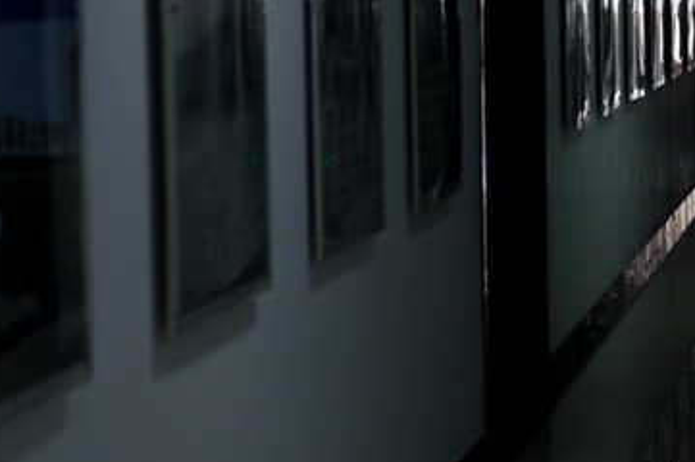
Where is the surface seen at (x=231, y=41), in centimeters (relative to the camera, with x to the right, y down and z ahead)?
(-25, -42, 454)

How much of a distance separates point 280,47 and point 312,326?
0.76 meters

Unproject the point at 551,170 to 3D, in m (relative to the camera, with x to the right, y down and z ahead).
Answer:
(0.93, -0.28, 9.36)

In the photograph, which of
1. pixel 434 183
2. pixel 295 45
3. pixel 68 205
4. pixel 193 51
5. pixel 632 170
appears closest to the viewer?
pixel 68 205

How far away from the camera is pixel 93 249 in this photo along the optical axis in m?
3.81

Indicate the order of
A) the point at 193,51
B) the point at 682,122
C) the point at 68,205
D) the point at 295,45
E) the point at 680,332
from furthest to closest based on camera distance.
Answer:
the point at 682,122
the point at 680,332
the point at 295,45
the point at 193,51
the point at 68,205

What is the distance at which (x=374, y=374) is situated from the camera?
5.98m

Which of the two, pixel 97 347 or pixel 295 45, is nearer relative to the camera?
pixel 97 347

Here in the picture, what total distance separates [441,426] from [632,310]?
161 inches

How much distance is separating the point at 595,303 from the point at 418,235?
174 inches

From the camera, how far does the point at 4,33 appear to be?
3.31m

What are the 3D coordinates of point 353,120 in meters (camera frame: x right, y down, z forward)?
(0.02, -0.30, 5.58)

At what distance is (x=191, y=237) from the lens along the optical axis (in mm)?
4261

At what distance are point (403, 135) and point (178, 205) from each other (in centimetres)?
218

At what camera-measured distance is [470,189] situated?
288 inches

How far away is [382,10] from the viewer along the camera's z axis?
235 inches

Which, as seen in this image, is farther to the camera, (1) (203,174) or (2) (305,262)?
(2) (305,262)

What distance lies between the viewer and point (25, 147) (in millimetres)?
3389

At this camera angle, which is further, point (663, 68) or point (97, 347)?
point (663, 68)

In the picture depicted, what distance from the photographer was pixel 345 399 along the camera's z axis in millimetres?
5662

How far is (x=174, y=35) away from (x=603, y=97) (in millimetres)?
6939

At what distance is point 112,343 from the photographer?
3.91 m

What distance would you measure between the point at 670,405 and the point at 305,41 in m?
3.58
